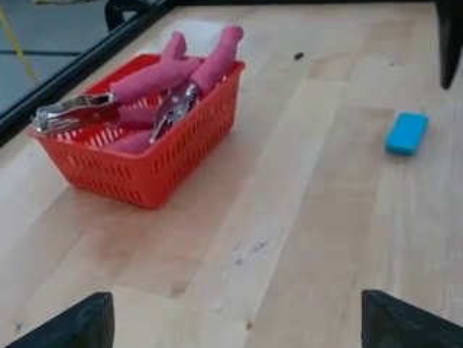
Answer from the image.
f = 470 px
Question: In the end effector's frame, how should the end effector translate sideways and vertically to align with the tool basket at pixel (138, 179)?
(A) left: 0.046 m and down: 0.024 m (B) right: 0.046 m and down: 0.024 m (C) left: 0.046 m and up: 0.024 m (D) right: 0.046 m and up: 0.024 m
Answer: A

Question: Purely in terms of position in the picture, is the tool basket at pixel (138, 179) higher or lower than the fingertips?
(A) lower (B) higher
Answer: B

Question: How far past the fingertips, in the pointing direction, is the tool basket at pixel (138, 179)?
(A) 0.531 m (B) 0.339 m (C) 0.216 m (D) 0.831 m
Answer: C

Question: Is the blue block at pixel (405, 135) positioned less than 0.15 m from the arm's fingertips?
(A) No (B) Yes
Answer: A

